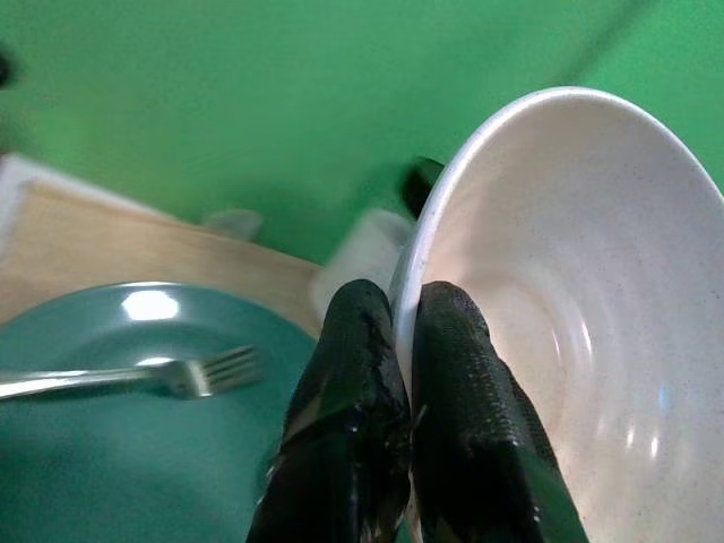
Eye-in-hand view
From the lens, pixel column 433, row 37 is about 0.335 metres away.
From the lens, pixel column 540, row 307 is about 0.165 metres away.
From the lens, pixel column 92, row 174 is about 0.343 metres away.
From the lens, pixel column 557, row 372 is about 0.166 metres away.
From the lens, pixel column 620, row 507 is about 0.152 metres away.
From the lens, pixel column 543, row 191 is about 0.147 metres away.
